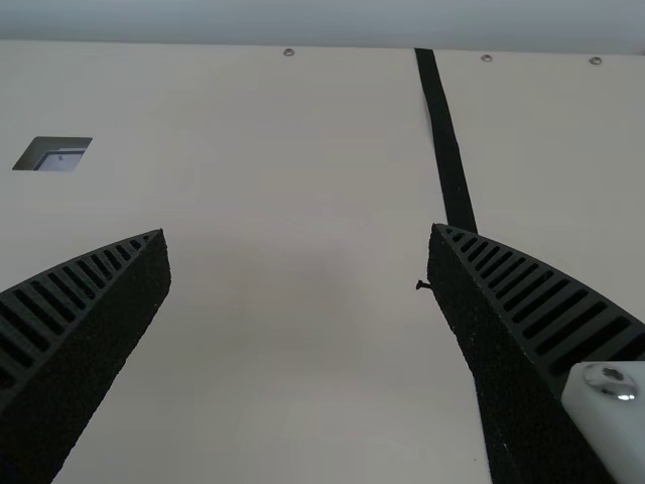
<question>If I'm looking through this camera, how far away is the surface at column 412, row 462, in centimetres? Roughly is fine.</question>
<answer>23 centimetres</answer>
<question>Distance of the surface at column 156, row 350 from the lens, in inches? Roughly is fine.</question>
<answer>11 inches</answer>
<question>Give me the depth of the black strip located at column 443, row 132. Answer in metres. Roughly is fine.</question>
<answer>0.41 metres</answer>
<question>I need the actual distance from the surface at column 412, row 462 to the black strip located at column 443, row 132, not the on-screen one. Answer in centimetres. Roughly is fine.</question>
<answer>31 centimetres</answer>
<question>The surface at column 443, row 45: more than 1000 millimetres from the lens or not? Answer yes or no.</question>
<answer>No</answer>
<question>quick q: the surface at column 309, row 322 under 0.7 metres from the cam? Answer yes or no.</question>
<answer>Yes</answer>
